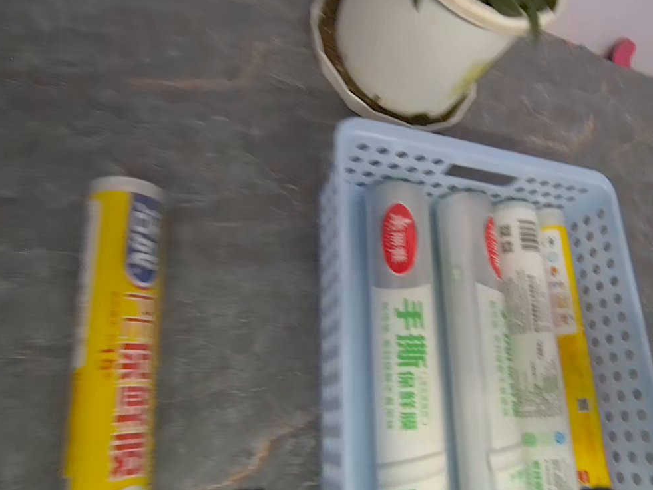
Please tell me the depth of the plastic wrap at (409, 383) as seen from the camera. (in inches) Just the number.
11.6
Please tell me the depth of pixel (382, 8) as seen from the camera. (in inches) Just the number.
13.2
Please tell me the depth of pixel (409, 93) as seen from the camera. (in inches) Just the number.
15.2
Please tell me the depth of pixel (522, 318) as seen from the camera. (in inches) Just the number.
13.1
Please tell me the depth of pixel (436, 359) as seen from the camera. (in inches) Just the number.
11.9
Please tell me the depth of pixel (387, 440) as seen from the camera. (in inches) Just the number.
11.1
